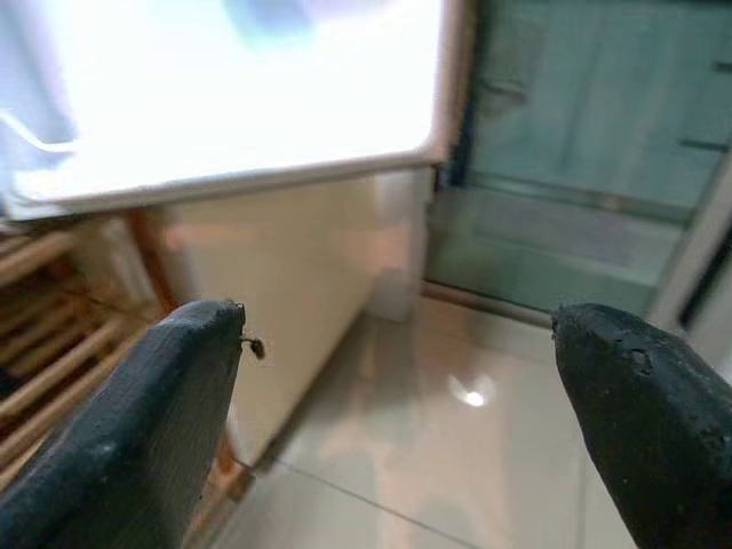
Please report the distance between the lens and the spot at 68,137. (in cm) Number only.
33.2
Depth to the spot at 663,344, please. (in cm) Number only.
7.3
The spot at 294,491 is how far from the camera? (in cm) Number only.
85.6
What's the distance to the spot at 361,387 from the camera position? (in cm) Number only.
103.2
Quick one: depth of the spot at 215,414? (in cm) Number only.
8.3
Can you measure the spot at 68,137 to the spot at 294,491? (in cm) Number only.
73.5
